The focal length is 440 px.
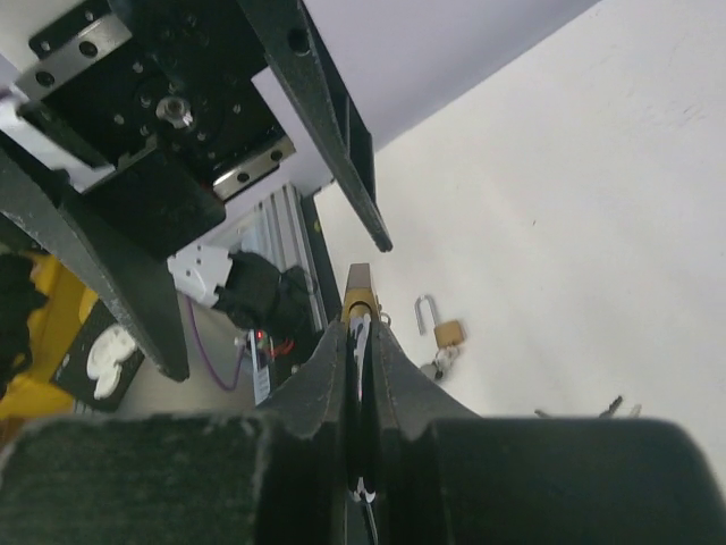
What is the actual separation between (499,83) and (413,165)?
0.179m

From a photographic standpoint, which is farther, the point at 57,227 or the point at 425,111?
the point at 425,111

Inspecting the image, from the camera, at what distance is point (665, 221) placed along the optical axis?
1.458ft

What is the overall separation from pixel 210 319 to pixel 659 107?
28.29 inches

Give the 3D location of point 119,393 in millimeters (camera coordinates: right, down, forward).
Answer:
(-431, 203, 773)

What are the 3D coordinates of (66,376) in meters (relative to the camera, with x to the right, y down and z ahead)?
(-0.600, 0.197, 0.882)

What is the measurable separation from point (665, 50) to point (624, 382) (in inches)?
16.75

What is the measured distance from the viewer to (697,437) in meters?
0.352

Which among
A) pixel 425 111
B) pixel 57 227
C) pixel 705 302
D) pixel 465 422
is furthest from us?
pixel 425 111

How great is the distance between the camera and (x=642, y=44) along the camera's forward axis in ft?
1.849

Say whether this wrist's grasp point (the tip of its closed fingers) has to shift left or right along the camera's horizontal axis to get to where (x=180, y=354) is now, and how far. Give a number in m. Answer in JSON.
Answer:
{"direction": "left", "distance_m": 0.072}

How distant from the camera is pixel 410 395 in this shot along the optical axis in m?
0.085

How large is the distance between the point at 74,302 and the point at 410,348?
2354 millimetres

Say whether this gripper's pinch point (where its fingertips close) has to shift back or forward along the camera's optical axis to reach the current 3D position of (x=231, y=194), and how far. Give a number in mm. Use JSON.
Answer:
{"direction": "forward", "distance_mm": 73}

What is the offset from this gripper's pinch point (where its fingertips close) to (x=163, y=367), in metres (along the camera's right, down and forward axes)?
(-0.074, 0.016, 0.016)

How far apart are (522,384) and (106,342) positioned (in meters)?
0.776

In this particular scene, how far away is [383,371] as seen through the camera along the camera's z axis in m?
0.098

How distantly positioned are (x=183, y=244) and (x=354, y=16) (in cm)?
57.4

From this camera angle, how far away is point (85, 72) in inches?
6.77

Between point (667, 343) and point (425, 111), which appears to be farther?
point (425, 111)

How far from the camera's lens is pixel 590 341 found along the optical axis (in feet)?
1.405

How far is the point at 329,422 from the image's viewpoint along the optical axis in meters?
0.069

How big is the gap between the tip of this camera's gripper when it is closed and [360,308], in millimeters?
12

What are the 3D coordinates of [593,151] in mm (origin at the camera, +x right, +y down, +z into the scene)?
(276, -152, 527)

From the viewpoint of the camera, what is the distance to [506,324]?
48.3 cm

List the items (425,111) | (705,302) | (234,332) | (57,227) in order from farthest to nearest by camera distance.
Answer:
(425,111), (234,332), (705,302), (57,227)

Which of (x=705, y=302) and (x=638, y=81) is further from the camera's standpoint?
(x=638, y=81)
